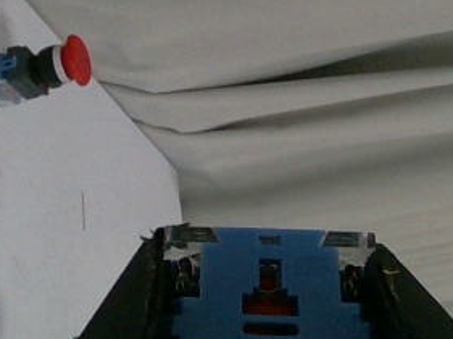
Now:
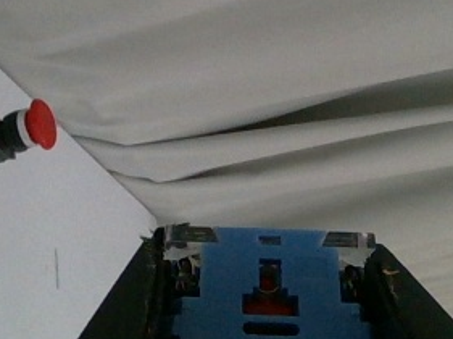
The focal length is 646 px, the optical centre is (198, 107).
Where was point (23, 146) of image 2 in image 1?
[57, 81]
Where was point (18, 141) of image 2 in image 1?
[53, 76]
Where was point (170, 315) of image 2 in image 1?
on the gripper
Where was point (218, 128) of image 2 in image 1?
[246, 78]
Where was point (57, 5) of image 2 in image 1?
out of view
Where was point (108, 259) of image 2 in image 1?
[131, 206]
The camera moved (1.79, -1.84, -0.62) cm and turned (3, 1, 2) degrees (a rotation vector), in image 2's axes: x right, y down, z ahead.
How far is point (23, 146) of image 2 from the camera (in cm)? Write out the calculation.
In image 1: (57, 81)
Lens distortion: small
Without the rotation = (57, 81) rotated by (-3, -1, -2) degrees = (45, 120)
Disparity in y = 120 - 146 = -26 px
Pixels from centre = 120 - 107 = 13 px
Depth = (focal length * move down - pixels from centre * move ahead) / disparity = (646 * (-1.84) - 13 * (-0.62)) / (-26) = (-1188.64 - (-8.06)) / (-26) = -1180.58 / (-26) = 45.4 cm
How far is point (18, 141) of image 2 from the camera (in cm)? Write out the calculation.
In image 1: (53, 76)
Lens distortion: small
Without the rotation = (53, 76) rotated by (-3, -1, -2) degrees = (41, 115)
Disparity in y = 115 - 141 = -26 px
Pixels from centre = 115 - 107 = 8 px
Depth = (focal length * move down - pixels from centre * move ahead) / disparity = (646 * (-1.84) - 8 * (-0.62)) / (-26) = (-1188.64 - (-4.96)) / (-26) = -1183.68 / (-26) = 45.5 cm
